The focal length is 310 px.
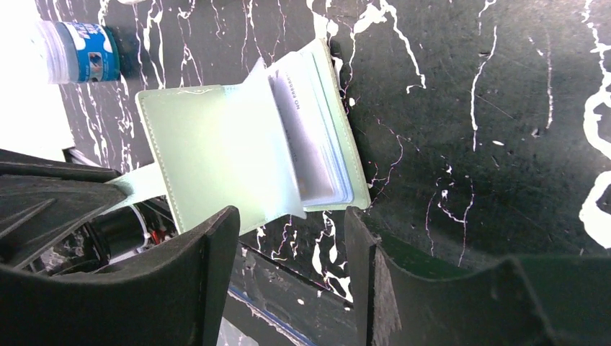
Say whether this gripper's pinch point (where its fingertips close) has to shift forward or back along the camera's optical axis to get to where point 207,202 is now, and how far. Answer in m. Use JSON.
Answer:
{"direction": "forward", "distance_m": 0.048}

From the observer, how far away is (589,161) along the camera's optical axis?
12.4cm

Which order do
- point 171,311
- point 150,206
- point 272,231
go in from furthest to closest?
1. point 150,206
2. point 272,231
3. point 171,311

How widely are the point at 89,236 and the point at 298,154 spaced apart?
0.31m

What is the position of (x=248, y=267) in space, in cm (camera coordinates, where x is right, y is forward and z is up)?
(-5.7, 30.9, -9.1)

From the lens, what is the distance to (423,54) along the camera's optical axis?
0.500 ft

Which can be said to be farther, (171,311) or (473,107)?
(473,107)

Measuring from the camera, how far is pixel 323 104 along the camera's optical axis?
0.19 meters

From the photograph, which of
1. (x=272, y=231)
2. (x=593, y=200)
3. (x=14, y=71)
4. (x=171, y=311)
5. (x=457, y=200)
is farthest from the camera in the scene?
(x=14, y=71)

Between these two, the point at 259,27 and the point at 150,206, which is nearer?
the point at 259,27

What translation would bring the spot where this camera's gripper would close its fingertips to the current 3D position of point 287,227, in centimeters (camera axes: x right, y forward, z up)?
(-0.8, 10.6, -2.4)

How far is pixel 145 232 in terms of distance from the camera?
42.3 cm

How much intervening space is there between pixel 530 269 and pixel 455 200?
140mm

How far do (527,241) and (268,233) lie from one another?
189mm

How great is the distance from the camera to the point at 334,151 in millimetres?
192

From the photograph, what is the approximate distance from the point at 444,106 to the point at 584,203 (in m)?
0.07

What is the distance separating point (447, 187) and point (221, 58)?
19.3cm

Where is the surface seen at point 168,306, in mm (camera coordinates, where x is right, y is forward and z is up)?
(-31, 71, -30)

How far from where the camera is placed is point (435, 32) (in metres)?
0.15

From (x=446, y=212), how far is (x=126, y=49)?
0.37 m

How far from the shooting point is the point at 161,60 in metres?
0.31

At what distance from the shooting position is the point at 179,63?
28.7 centimetres

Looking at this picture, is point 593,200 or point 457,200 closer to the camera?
point 593,200

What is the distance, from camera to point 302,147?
0.20 m

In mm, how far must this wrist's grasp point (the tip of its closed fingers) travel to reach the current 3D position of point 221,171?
75

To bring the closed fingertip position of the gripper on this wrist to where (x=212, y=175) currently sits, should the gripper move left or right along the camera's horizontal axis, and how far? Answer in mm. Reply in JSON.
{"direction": "left", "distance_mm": 52}

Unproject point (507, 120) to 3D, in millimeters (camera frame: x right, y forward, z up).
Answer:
(90, 138, 25)
